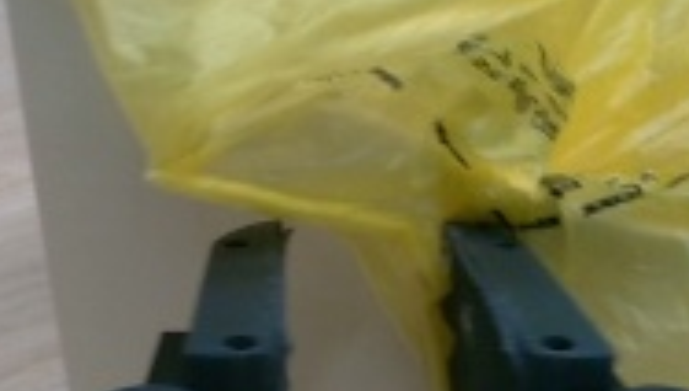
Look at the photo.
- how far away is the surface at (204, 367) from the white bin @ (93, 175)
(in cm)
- approx. 9.9 cm
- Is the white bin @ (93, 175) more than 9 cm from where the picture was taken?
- yes
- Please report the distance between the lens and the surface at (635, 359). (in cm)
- approx. 10.3 cm
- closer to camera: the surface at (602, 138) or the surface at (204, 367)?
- the surface at (204, 367)
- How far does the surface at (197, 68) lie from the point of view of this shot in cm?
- approx. 9.4 cm
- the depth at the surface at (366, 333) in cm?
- approx. 11.6 cm
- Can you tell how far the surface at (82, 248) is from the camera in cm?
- approx. 17.8 cm
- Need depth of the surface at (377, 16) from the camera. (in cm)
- approx. 9.3 cm
